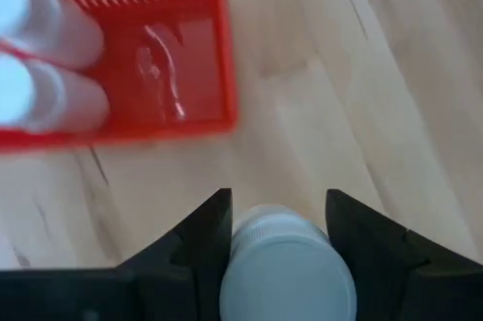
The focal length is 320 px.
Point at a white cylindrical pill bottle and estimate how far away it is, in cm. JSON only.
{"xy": [288, 261], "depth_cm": 7.6}
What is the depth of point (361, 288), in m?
0.080
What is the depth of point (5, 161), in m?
0.259
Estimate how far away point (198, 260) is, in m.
0.063
